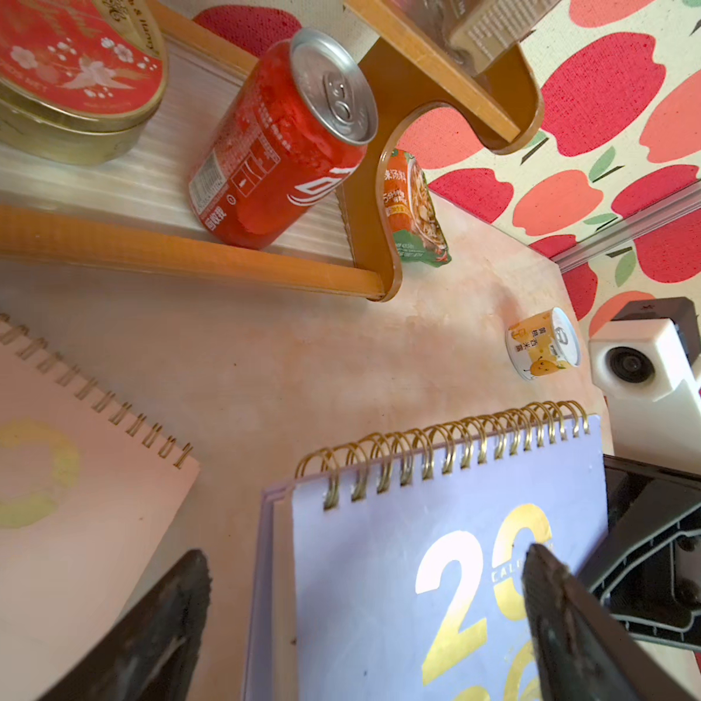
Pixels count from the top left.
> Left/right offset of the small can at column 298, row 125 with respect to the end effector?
27 millimetres left.
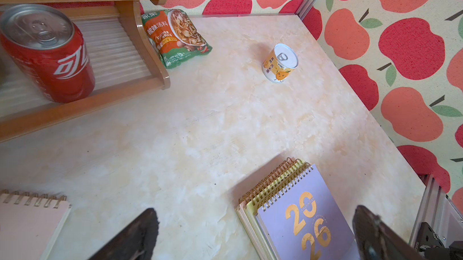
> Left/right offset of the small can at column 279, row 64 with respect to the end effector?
66 millimetres right.
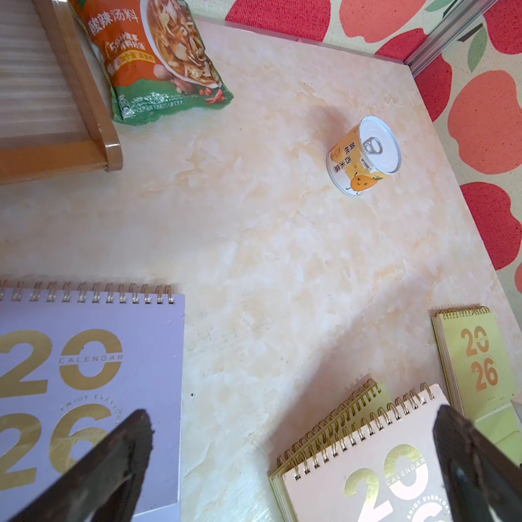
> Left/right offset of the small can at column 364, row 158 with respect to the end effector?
90 millimetres right.
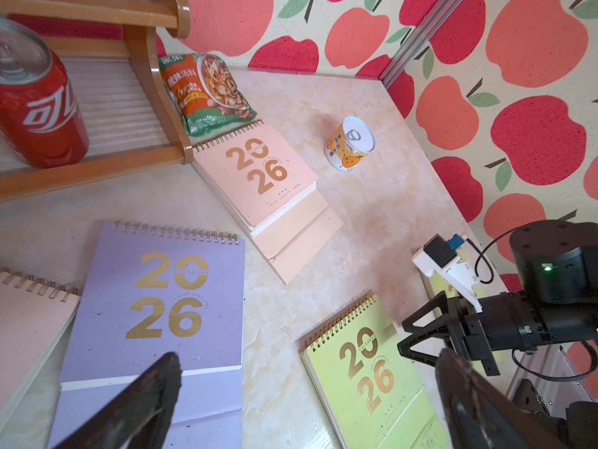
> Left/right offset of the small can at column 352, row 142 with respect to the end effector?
84 millimetres right.
